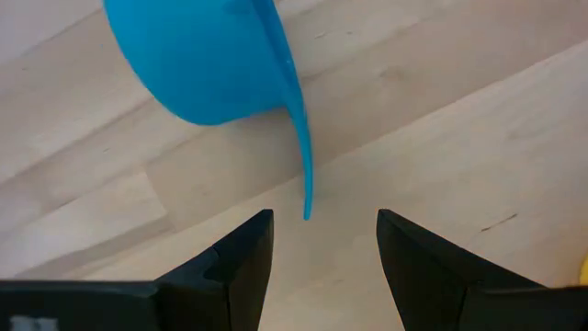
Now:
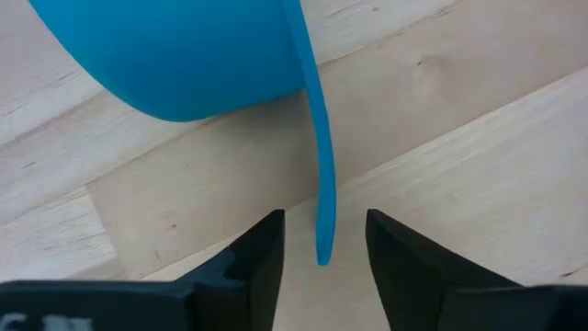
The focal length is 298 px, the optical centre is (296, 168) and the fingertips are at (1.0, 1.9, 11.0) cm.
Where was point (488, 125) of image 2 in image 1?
[435, 119]
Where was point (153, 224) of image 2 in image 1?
[190, 193]
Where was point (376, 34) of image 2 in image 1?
[349, 52]
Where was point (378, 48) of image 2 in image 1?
[351, 63]
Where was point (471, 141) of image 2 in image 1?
[423, 131]
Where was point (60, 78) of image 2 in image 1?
[122, 87]
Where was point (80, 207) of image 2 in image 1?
[140, 180]
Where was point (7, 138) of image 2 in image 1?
[90, 131]
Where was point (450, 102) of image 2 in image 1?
[405, 103]
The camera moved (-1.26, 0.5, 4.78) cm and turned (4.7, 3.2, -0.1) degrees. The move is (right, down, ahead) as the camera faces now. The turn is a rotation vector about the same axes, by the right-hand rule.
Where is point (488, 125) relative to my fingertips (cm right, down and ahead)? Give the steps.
In image 1: (435, 119)
Lens distortion: small
Without the rotation = (435, 119) rotated by (-4.7, -3.2, 0.1) degrees = (414, 145)
Disparity in x = 414 - 488 = -74 px
Pixels from centre = 414 - 296 = 118 px
Depth = (focal length * move right - pixels from centre * move ahead) / disparity = (298 * (-1.26) - 118 * 4.78) / (-74) = (-375.48 - 564.04) / (-74) = -939.52 / (-74) = 12.7 cm
Right of the camera = (x - centre x) * depth / focal length = (488 - 296) * 12.7 / 298 = 8.2 cm
Down from the camera = (y - centre y) * depth / focal length = (125 - 168) * 12.7 / 298 = -1.8 cm
From the fingertips = (right, down, depth) - fingertips = (8.2, -1.8, 12.7) - (1.0, 1.9, 11.0) = (7.2, -3.7, 1.7) cm
Would the fingertips close on that exact spot? no
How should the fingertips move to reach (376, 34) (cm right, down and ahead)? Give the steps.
In image 1: (349, 52)
Lens distortion: small
Without the rotation = (349, 52) rotated by (-4.7, -3.2, 0.1) degrees = (331, 80)
Disparity in y = 80 - 34 = 46 px
Pixels from centre = 80 - 168 = -88 px
Depth = (focal length * move down - pixels from centre * move ahead) / disparity = (298 * 0.5 - (-88) * 4.78) / 46 = (149 - (-420.64)) / 46 = 569.64 / 46 = 12.4 cm
Right of the camera = (x - centre x) * depth / focal length = (376 - 296) * 12.4 / 298 = 3.3 cm
Down from the camera = (y - centre y) * depth / focal length = (34 - 168) * 12.4 / 298 = -5.6 cm
From the fingertips = (right, down, depth) - fingertips = (3.3, -5.6, 12.4) - (1.0, 1.9, 11.0) = (2.3, -7.5, 1.4) cm
Would the fingertips close on that exact spot? no
